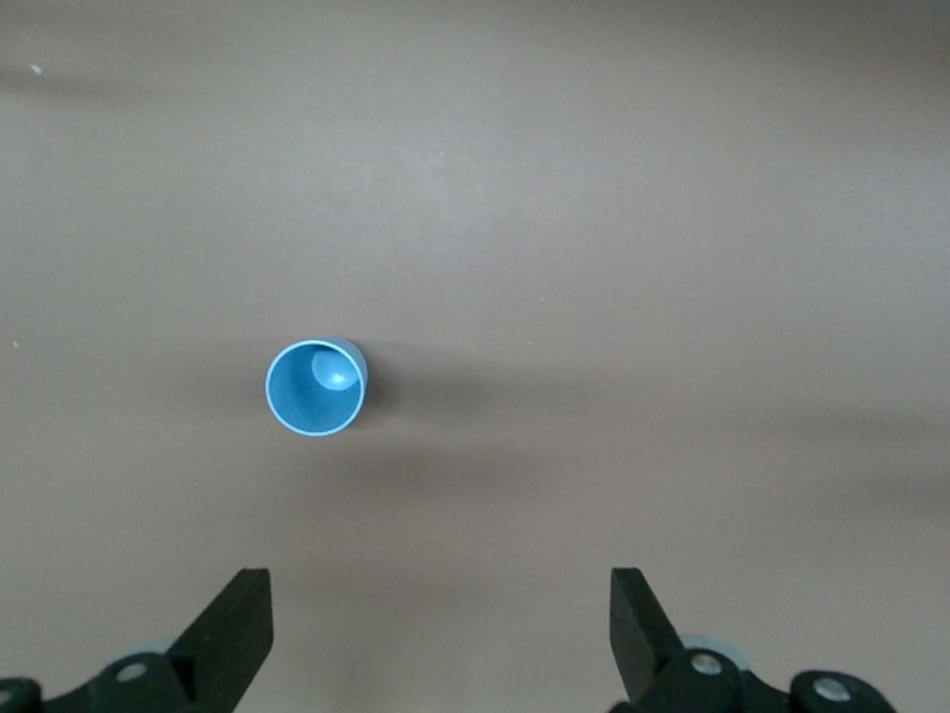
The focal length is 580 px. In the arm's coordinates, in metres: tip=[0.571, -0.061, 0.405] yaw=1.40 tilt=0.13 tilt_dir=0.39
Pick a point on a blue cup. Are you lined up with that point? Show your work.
Blue cup: pixel (315, 385)
Going straight down, the gripper lands at: (439, 344)
Error right in the image ~ -0.118 m
Error up in the image ~ -0.034 m
Image right, in the arm's axes = (cos(yaw), sin(yaw)) = (cos(1.40), sin(1.40)) = (0.170, 0.985)
Image up, in the arm's axes = (-sin(yaw), cos(yaw)) = (-0.985, 0.170)
Move = error right * image right + error up * image up = -0.118 * (0.170, 0.985) + (-0.034) * (-0.985, 0.170) = (0.013, -0.122) m
New position = tip + move = (0.571, -0.061) + (0.013, -0.122) = (0.584, -0.183) m
Length of the move = sqrt(0.013**2 + (-0.122)**2) = 0.123 m
Lined up (within 0.02 m)? 0.123 >= 0.02, so no
